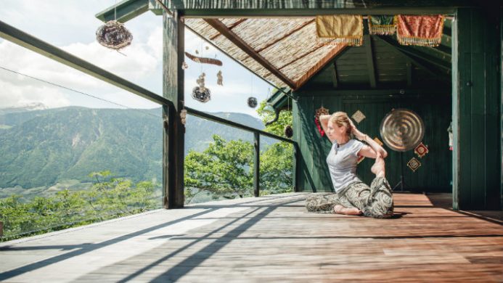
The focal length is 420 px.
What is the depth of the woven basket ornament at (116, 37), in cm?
347.5
